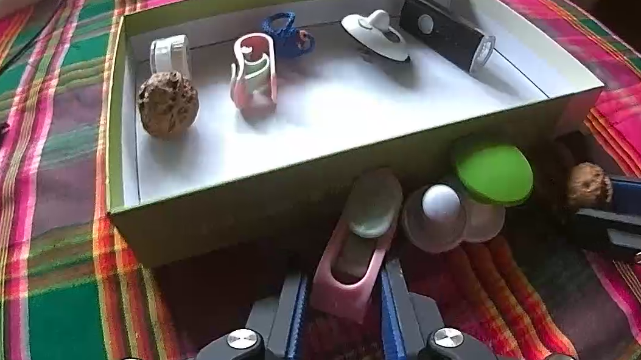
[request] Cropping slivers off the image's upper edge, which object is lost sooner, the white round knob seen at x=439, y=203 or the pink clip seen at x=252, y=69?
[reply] the pink clip
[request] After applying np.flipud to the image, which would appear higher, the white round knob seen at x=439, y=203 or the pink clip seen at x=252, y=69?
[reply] the white round knob
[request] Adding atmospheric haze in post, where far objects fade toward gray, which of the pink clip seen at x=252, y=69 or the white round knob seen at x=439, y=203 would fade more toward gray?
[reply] the pink clip
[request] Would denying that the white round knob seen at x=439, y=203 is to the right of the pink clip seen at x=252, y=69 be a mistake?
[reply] yes
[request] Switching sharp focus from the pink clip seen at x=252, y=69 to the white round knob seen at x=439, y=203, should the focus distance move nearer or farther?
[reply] nearer
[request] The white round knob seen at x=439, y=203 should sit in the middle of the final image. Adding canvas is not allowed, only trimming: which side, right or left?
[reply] left
